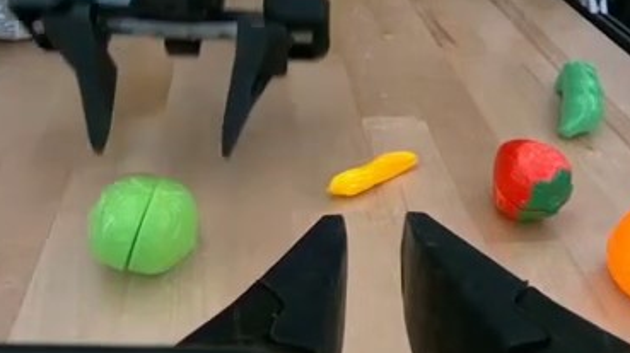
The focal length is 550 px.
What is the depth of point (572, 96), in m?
0.405
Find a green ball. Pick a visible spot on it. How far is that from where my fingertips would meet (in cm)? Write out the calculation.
Where the fingertips would meet: at (376, 238), depth ~ 11.0 cm
Green ball: at (142, 220), depth ~ 25.8 cm
Ahead = object depth - fingertip depth = 25.8 - 11.0 = 14.8 cm
Right of the fingertips ~ -9.5 cm
Down from the fingertips ~ 1.8 cm
Straight-line distance = sqrt(ahead**2 + right**2 + down**2) = sqrt(14.8**2 + (-9.5)**2 + 1.8**2) = 17.7 cm
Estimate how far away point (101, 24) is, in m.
0.326
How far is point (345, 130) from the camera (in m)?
0.391
